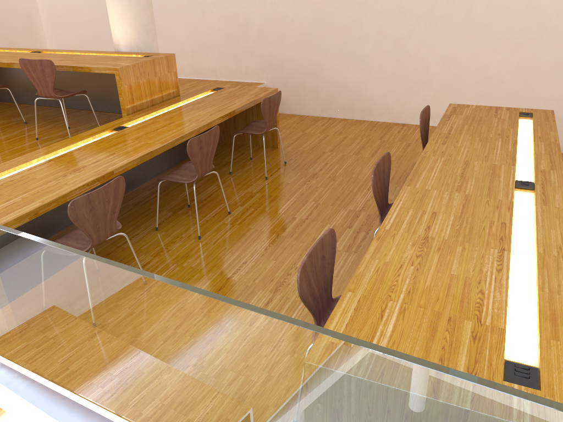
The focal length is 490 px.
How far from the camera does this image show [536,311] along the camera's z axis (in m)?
1.60

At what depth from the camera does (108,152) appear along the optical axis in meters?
3.16

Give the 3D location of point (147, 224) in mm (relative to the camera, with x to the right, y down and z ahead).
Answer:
(-974, 98, 3547)

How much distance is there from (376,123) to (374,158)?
1.21 meters

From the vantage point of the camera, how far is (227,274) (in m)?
2.92

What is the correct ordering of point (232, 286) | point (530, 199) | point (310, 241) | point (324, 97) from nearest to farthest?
point (530, 199) → point (232, 286) → point (310, 241) → point (324, 97)

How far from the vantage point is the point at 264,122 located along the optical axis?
445cm

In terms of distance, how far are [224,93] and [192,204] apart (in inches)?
53.2

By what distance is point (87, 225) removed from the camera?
239 centimetres

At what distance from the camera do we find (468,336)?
4.83 feet

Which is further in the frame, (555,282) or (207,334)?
(555,282)

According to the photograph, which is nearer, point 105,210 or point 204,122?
point 105,210

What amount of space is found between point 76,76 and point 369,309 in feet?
14.8

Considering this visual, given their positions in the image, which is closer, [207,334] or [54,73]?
[207,334]

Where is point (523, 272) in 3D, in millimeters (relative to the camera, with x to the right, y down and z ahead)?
(896, 229, 1804)

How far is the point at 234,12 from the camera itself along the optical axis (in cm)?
595

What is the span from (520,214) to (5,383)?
2576 mm

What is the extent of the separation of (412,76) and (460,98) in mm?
568

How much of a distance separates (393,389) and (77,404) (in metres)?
1.71

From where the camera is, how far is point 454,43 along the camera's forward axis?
508cm

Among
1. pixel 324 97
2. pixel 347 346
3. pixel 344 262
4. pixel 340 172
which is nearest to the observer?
pixel 347 346

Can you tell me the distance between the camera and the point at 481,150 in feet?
9.69

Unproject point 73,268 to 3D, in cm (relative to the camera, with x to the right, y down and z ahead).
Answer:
(-73, 20, 171)
